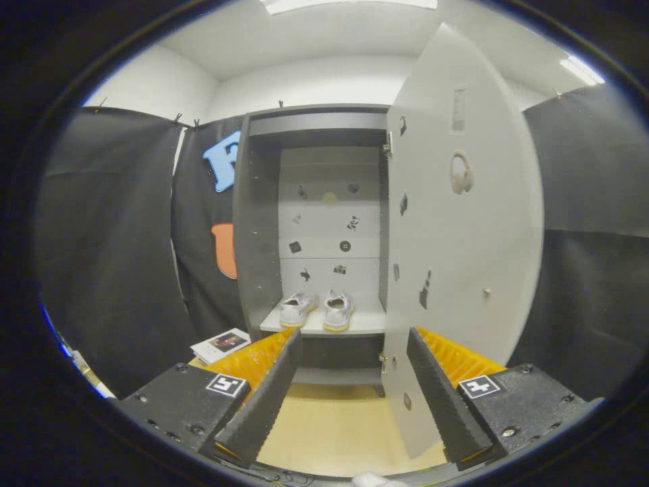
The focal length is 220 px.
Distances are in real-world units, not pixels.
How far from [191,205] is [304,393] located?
108.6cm

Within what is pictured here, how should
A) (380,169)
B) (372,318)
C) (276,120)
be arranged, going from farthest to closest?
(380,169) → (372,318) → (276,120)

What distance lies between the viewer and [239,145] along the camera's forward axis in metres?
0.451

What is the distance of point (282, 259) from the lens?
31.14 inches

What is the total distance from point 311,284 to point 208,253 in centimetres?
58.7

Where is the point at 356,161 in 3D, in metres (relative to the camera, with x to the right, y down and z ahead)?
(0.108, -0.342, 0.745)

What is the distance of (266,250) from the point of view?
2.165ft

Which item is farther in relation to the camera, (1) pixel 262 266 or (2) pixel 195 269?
(2) pixel 195 269

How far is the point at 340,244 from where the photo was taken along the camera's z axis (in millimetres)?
770

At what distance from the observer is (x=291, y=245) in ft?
2.574

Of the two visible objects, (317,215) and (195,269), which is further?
(195,269)

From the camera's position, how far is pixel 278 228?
0.785 m

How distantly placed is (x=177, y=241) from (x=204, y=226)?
19.1 centimetres

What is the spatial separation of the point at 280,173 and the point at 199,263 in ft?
2.173

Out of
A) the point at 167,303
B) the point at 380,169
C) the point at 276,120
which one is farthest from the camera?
the point at 167,303

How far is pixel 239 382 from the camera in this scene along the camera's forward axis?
71mm

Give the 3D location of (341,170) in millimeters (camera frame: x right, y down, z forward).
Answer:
(56, -299, 754)

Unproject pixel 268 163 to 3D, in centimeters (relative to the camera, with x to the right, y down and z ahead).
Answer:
(-18.4, -28.8, 64.4)

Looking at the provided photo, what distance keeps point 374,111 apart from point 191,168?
1019 millimetres

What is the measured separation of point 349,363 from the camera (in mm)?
610

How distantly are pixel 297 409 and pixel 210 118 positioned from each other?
1.729 metres

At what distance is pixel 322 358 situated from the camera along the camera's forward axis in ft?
2.120

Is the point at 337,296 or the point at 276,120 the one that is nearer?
the point at 276,120
